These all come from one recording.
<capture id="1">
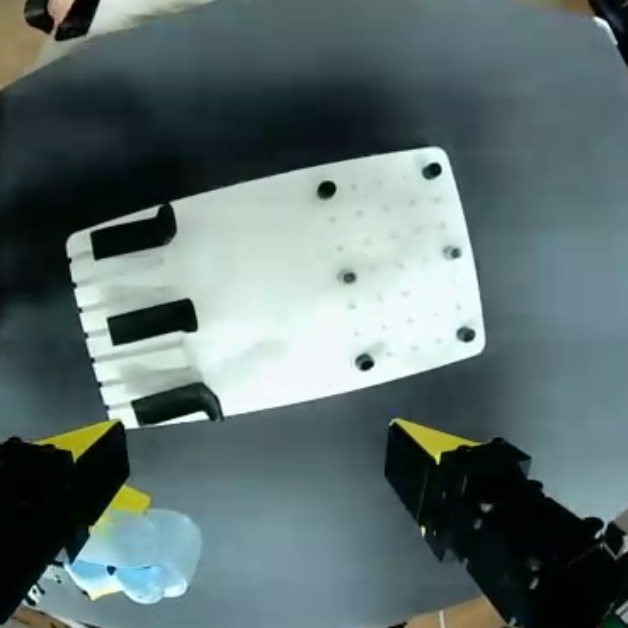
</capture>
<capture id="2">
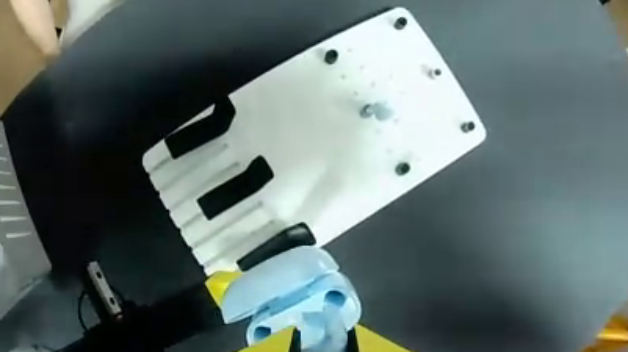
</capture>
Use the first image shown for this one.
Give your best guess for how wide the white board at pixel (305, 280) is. Edge to edge, the white board at pixel (305, 280) spans 16.0 centimetres.
